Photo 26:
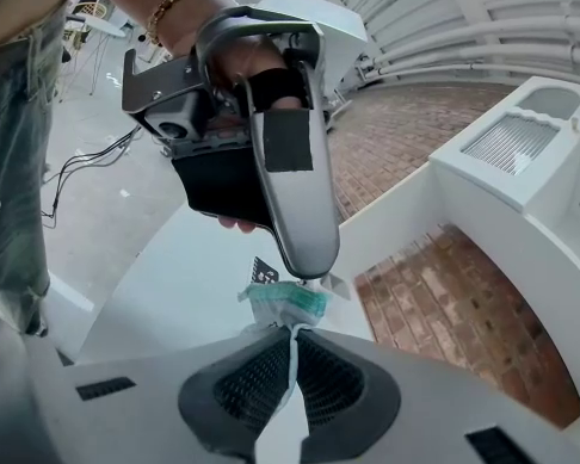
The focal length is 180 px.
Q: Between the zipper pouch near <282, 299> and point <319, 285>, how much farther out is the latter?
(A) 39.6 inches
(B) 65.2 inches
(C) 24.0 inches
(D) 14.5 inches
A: (D) 14.5 inches
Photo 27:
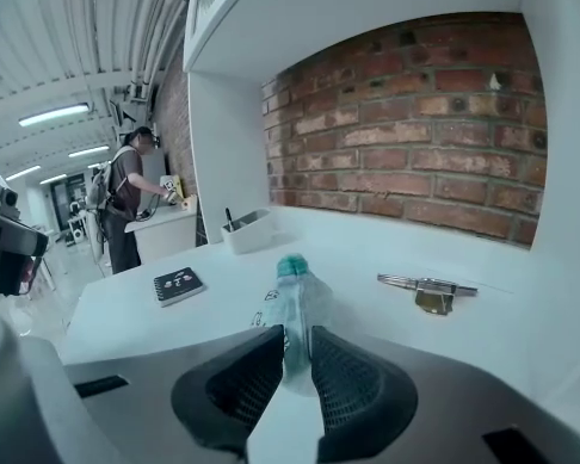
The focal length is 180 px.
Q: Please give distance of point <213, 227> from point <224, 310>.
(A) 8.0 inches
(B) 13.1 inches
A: (B) 13.1 inches
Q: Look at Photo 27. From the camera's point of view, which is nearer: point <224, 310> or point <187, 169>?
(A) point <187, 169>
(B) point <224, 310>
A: (B) point <224, 310>
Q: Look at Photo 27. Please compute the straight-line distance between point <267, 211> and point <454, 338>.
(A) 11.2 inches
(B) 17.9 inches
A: (B) 17.9 inches
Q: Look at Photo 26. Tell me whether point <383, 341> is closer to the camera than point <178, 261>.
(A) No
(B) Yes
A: (A) No
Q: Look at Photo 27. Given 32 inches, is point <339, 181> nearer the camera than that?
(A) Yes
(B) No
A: (A) Yes
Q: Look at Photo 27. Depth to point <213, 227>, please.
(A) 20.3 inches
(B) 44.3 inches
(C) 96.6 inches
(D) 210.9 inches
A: (A) 20.3 inches
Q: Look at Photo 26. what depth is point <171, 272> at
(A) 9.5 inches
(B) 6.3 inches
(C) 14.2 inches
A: (A) 9.5 inches
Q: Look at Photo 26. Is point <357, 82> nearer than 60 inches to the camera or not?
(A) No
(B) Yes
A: (A) No
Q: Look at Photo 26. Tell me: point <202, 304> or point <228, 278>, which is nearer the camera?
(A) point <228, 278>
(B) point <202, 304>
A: (B) point <202, 304>
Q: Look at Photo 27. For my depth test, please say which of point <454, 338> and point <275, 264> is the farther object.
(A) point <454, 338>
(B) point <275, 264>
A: (B) point <275, 264>
